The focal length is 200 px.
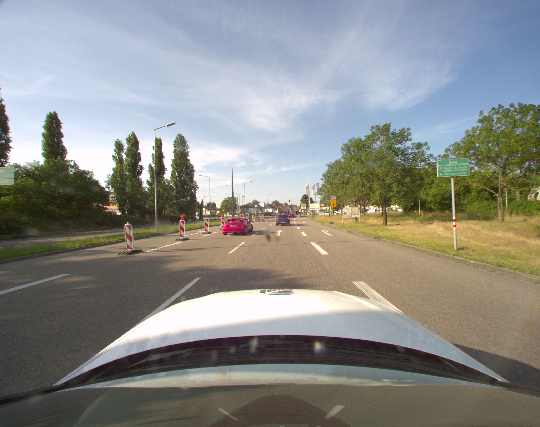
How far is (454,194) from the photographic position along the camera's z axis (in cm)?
3407

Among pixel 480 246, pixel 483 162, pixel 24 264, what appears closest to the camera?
pixel 24 264

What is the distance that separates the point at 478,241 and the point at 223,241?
1221 cm

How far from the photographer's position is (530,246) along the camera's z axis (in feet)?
23.6

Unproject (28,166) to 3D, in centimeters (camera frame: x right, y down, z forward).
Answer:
(-3326, -614, 2745)

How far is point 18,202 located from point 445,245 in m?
42.7

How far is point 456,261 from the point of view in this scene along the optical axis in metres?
6.23

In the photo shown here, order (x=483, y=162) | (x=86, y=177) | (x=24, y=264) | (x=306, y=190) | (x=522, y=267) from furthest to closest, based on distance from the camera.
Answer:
(x=306, y=190) → (x=86, y=177) → (x=483, y=162) → (x=24, y=264) → (x=522, y=267)

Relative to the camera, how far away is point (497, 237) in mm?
9305

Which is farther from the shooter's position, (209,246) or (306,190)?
(306,190)

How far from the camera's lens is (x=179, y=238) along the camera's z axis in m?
12.0

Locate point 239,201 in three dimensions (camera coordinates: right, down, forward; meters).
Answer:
(-11.45, -3.56, 67.90)

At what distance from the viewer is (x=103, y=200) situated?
33697mm

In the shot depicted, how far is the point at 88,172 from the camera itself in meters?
32.6

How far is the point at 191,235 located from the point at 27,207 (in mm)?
27919

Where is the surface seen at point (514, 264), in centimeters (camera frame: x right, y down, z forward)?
(621, 134, 522)

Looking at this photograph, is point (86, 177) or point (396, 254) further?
point (86, 177)

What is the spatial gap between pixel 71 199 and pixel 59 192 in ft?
19.3

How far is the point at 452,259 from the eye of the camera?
6451mm

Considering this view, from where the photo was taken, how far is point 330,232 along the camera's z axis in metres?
15.6

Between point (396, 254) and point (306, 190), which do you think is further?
point (306, 190)

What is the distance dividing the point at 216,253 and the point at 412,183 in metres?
18.6

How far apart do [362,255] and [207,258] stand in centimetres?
547
